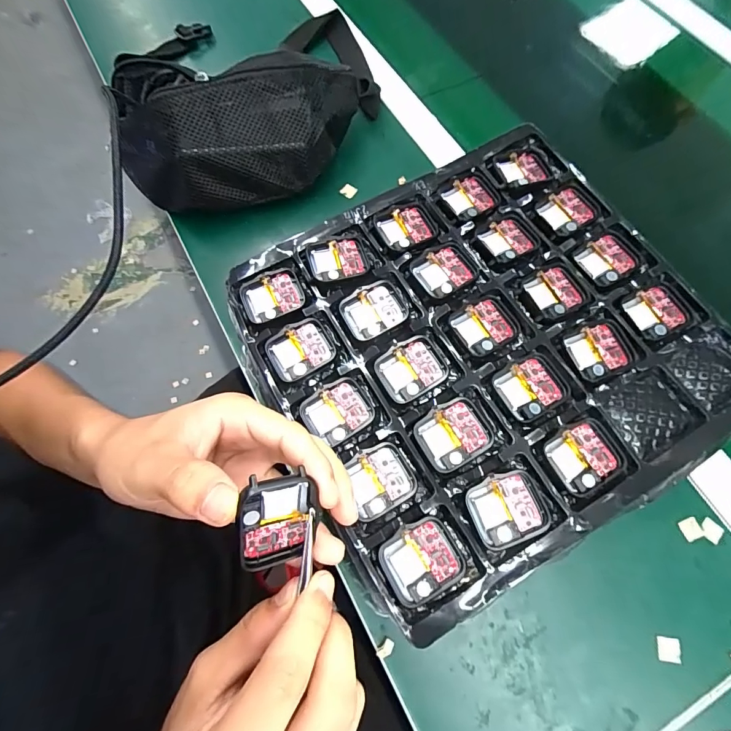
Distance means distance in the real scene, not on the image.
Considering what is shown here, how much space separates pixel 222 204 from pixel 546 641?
494 millimetres

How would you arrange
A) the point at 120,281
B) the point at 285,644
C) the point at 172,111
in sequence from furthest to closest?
1. the point at 120,281
2. the point at 172,111
3. the point at 285,644

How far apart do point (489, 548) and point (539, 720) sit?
176 millimetres

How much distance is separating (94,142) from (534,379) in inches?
70.64

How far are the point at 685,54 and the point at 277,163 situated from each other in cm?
106.4

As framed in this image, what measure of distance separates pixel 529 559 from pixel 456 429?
0.081 metres

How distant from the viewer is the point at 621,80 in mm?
945

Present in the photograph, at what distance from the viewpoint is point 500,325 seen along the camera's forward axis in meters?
0.277

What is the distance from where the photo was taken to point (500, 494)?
0.241m

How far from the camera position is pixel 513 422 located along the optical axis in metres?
0.251

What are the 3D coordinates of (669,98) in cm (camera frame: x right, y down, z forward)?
(70.9, -62.2, 93.7)

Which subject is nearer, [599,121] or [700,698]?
[700,698]

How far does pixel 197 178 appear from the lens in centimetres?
40.1

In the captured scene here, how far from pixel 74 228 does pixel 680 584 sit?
5.457 feet

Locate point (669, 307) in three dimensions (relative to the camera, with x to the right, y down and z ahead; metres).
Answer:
(0.214, -0.041, 0.284)

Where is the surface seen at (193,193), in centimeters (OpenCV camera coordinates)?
(-17.6, -17.6, 41.1)

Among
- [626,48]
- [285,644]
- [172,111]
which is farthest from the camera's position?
[626,48]

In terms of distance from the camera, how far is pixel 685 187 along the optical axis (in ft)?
3.447

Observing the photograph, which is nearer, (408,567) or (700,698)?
(408,567)

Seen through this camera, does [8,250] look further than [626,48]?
No

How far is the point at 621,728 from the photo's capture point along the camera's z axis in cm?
29.0

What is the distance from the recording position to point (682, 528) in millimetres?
336

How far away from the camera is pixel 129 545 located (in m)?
0.375
